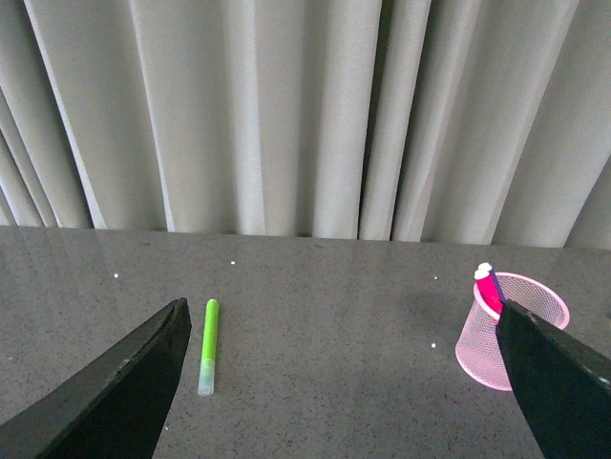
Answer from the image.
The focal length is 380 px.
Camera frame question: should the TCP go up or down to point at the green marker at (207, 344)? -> Down
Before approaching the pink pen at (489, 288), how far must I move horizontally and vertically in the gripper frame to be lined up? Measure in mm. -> Right 185 millimeters, down 178 millimeters
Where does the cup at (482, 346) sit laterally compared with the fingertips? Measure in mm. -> Right 181 millimeters
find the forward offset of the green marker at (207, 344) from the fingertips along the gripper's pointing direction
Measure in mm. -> Around 236 millimeters
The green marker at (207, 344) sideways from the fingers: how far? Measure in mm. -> Left 120 millimeters
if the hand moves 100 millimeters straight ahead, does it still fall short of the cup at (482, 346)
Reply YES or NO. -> YES
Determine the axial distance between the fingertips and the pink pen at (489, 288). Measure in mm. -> Around 239 millimeters
